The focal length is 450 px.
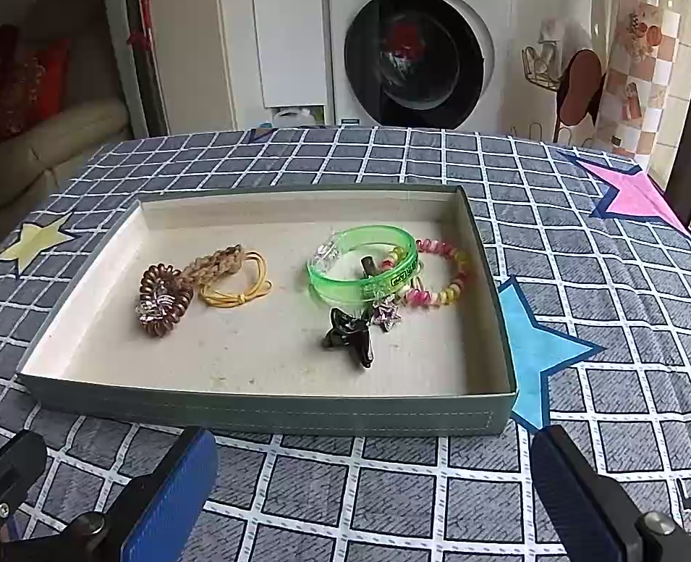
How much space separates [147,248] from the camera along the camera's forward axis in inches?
14.51

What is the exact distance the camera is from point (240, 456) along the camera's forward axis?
0.21 meters

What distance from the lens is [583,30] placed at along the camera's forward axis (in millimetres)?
1072

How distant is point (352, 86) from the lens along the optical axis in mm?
1408

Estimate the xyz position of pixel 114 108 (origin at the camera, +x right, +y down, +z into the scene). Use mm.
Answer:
(-755, -569, 1238)

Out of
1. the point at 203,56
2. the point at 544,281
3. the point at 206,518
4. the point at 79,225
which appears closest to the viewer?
the point at 206,518

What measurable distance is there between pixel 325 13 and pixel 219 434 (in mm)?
1447

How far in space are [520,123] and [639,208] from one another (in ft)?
3.76

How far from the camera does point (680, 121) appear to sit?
3.078ft

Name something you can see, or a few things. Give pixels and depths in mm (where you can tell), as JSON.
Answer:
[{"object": "beaded bracelet", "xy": [449, 270]}, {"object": "brown spiral hair tie", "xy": [165, 300]}, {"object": "shallow green-grey tray", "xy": [268, 405], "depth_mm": 203}, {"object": "yellow elastic", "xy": [238, 277], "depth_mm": 323}, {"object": "clear green bangle", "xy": [366, 268]}, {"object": "table stand stacked washing machines", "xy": [419, 49], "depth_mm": 1219}]

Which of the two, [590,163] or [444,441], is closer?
[444,441]

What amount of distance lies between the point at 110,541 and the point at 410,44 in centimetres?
141.5

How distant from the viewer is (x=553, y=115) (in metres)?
1.36

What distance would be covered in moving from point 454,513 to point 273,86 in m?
1.58

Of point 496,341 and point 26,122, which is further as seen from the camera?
point 26,122

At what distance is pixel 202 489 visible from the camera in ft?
0.30

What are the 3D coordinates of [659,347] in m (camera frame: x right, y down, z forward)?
(0.213, 0.042, 0.246)

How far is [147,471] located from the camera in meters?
0.20
